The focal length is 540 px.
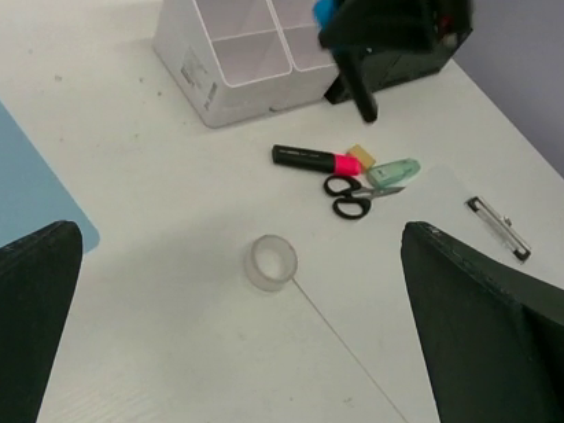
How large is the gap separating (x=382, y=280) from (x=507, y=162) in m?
0.34

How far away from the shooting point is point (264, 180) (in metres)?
0.58

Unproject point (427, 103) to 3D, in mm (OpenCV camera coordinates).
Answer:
(214, -159, 788)

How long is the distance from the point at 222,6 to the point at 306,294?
1.051 ft

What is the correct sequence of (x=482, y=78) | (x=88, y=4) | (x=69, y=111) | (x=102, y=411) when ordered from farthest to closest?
(x=482, y=78)
(x=88, y=4)
(x=69, y=111)
(x=102, y=411)

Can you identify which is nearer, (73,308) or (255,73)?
(73,308)

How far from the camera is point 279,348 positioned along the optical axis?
1.596ft

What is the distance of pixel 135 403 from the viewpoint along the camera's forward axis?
1.360 ft

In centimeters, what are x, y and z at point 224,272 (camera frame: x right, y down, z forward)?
(-5.4, 5.6, 50.6)

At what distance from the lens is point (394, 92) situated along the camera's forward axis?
77.1cm

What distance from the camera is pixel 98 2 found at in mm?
634

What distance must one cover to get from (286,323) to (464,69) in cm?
62.2

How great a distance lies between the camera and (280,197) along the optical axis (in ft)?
1.91

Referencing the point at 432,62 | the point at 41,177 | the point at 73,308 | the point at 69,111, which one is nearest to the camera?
the point at 73,308

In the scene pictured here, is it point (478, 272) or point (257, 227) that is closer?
point (478, 272)

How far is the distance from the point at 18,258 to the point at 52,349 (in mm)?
32

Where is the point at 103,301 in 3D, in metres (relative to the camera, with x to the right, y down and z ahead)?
(-0.148, 0.074, 0.445)

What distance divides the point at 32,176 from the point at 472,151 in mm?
578

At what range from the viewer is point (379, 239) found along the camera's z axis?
0.60 meters

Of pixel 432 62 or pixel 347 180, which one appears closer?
pixel 347 180

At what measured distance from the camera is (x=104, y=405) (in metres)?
0.41

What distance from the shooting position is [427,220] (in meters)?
0.65

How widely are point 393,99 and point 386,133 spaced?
0.249 feet
